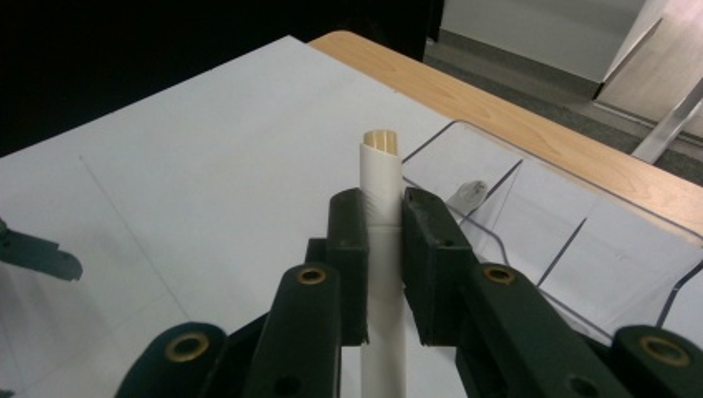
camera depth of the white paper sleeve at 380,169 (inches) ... 3.8
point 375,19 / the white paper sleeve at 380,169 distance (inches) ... 57.4
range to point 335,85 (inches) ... 16.5
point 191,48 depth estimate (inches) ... 33.9
